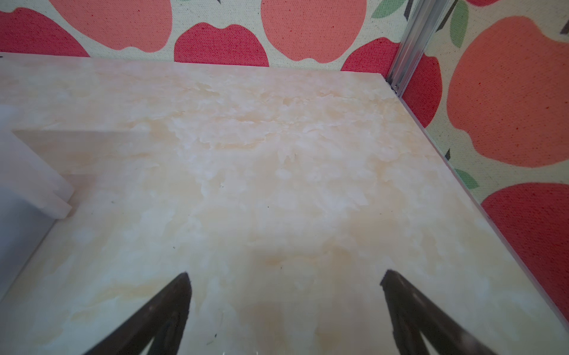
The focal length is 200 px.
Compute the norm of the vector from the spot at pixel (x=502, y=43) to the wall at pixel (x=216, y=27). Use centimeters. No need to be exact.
roughly 42 cm
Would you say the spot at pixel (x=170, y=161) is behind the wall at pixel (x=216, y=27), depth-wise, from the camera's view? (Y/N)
N
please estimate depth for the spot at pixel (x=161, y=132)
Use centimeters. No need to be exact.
roughly 24 cm
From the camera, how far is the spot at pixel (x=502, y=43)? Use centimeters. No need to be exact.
roughly 25 cm
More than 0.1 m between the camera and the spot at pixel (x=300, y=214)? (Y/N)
Y
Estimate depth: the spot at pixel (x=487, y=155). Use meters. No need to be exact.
roughly 0.27 m
